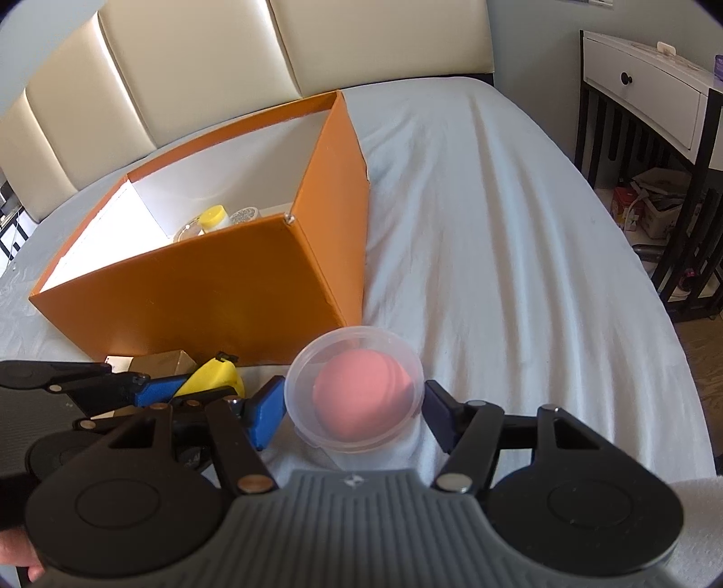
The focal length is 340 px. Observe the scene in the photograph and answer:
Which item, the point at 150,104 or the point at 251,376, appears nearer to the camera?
the point at 251,376

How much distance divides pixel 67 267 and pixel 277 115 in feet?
0.88

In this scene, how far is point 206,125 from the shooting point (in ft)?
2.37

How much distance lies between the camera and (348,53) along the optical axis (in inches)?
22.75

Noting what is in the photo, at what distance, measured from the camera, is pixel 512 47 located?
22.06 inches

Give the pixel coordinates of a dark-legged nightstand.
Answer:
[651, 109]

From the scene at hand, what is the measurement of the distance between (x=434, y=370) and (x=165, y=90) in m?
0.91

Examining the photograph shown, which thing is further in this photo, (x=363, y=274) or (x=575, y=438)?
(x=363, y=274)

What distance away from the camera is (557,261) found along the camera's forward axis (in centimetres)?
22.3

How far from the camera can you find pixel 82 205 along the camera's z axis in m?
0.73

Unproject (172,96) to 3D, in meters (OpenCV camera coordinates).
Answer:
(-0.471, -0.537, 0.644)

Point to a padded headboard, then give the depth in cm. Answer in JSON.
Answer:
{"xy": [226, 68], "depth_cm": 60.0}

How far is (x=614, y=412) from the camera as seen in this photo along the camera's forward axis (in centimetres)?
14.7

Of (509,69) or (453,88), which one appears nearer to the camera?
(453,88)

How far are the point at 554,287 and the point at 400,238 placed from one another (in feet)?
0.43

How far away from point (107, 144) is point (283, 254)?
1.04 m

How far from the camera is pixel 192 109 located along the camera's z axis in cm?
68.2

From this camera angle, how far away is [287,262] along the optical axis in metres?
0.15

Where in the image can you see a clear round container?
[357,394]

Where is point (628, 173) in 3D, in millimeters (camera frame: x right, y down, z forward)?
(813, -399, 710)
